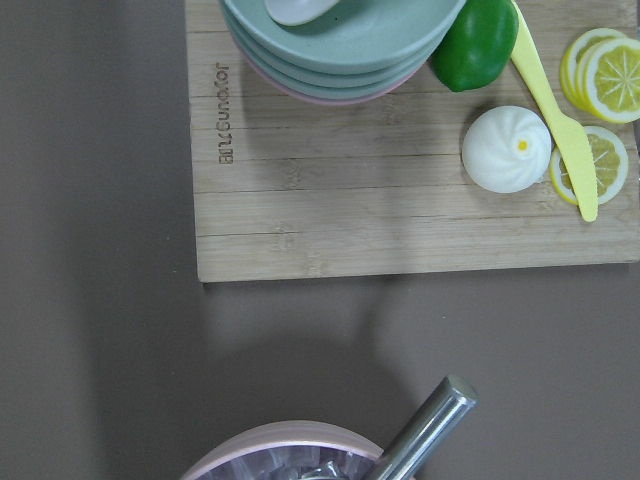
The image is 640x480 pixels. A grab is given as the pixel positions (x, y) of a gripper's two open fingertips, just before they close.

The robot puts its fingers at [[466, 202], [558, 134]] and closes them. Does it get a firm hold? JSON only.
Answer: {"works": true}

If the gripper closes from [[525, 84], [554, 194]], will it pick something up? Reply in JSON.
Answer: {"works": false, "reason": "slips"}

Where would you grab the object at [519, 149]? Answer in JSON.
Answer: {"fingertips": [[485, 96], [514, 206]]}

